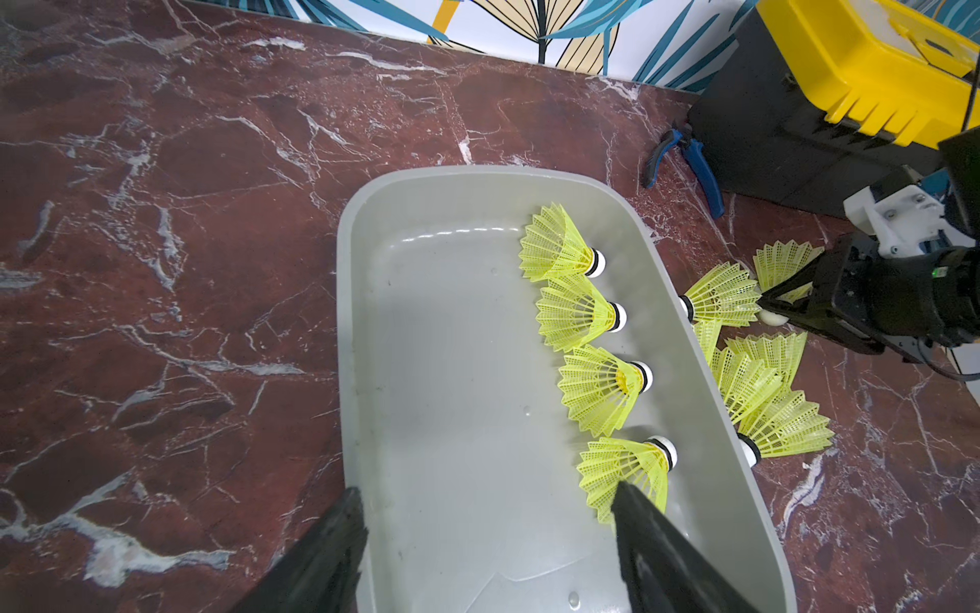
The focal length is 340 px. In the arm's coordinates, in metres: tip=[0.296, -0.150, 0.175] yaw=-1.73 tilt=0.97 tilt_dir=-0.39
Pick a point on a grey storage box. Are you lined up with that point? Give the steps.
Grey storage box: at (450, 372)
Spot straight below the gripper: (416, 493)
Offset right in the picture: about 0.020 m
Offset up in the picture: about 0.080 m
Picture right, in the arm's axes = (cos(yaw), sin(yaw)) = (cos(-1.73), sin(-1.73)) = (-0.159, -0.987)
Picture up, in the arm's axes = (-sin(yaw), cos(yaw)) = (0.987, -0.159)
Move = offset right * picture right + offset up * picture up = 0.020 * (-0.159, -0.987) + 0.080 * (0.987, -0.159) = (0.076, -0.032) m
Target = tip + move = (0.296, -0.150) + (0.076, -0.032) = (0.372, -0.182) m
Length of the move = sqrt(0.076^2 + (-0.032)^2) = 0.082 m
Lined up (within 0.02 m)? 0.082 >= 0.02, so no
